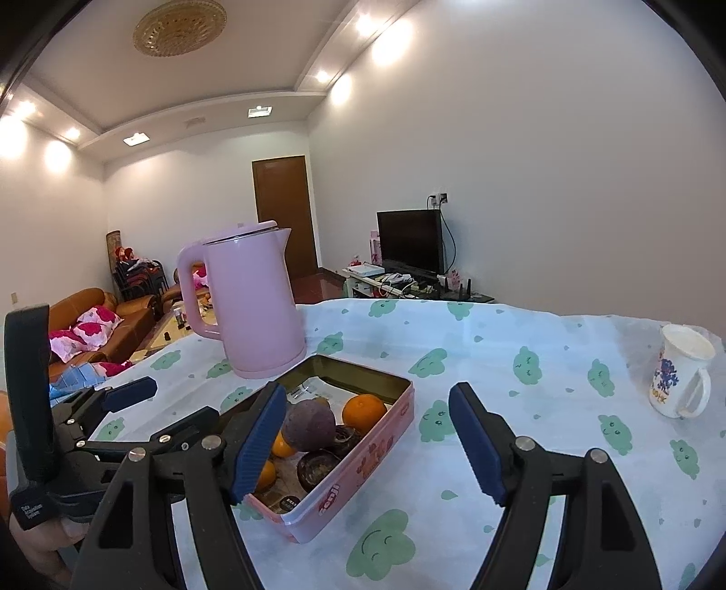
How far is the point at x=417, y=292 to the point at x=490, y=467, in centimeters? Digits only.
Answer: 171.3
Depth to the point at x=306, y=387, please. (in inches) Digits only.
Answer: 14.1
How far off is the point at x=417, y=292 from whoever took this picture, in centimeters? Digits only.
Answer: 175.3
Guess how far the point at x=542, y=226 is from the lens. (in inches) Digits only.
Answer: 45.6
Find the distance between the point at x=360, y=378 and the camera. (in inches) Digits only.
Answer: 13.1
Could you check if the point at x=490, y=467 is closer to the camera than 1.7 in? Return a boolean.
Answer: false
